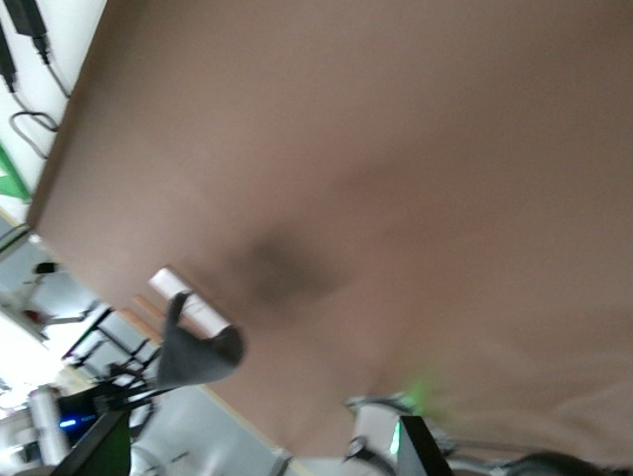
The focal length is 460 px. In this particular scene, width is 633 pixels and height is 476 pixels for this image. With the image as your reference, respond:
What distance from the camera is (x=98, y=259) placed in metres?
1.263

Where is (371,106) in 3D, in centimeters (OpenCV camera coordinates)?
(7.2, -17.4, 61.6)

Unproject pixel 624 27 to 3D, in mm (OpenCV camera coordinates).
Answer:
(294, -201, 454)

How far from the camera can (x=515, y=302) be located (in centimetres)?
72.0

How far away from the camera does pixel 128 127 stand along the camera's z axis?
849 millimetres

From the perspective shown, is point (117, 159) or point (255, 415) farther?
point (255, 415)

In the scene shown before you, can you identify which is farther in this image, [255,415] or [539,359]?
[255,415]

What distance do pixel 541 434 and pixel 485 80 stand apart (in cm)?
72.6

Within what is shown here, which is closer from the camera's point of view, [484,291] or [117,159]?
[484,291]

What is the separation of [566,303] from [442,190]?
0.835ft

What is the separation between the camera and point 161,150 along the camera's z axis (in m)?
0.851

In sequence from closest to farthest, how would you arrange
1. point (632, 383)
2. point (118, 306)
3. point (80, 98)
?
point (632, 383) < point (80, 98) < point (118, 306)

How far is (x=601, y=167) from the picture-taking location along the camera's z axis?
21.31 inches

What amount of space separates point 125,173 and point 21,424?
0.513 metres

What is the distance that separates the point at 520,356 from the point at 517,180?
1.156 feet

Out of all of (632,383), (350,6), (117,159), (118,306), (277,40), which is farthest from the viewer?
(118,306)

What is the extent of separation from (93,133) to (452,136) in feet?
2.301

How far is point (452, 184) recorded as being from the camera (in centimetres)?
63.9

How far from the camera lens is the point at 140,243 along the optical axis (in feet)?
3.615

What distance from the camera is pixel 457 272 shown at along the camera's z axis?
73.4 cm

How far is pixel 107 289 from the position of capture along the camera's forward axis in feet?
4.481

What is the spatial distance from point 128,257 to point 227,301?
0.306 metres

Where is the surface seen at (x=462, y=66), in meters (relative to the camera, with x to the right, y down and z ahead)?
(0.168, -0.197, 0.537)
